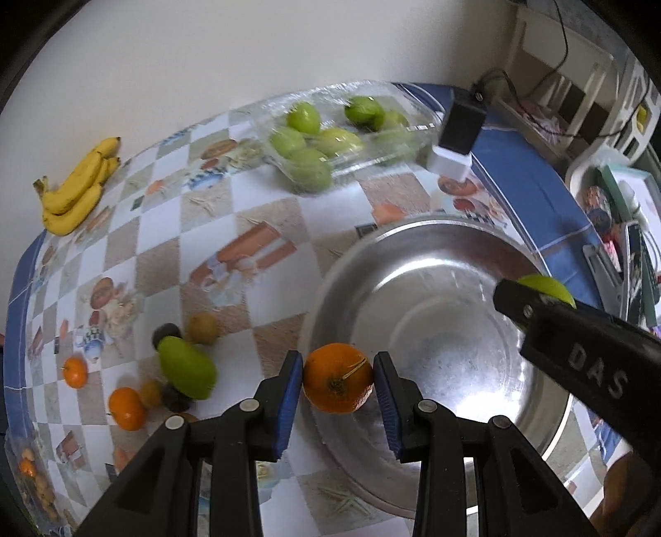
I need to know which of the point at (225, 196) and the orange at (338, 378) is farther from the camera. the point at (225, 196)
How far away from the viewer does the point at (438, 360) sit? No need to be exact. around 18 cm
What is the distance between the camera and the point at (215, 154)? No need to be exact. around 28 cm
